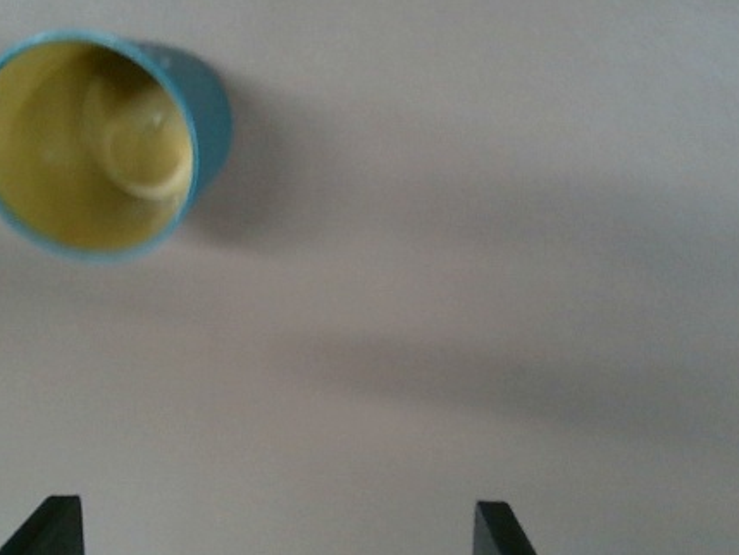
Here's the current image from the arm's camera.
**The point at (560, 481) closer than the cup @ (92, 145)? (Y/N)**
N

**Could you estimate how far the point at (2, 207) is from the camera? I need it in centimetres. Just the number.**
24.0

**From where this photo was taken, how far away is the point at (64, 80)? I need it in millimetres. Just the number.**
284

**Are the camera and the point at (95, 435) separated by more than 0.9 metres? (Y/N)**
N

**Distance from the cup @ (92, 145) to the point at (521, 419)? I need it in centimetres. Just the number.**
27.1

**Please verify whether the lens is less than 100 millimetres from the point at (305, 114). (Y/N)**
N

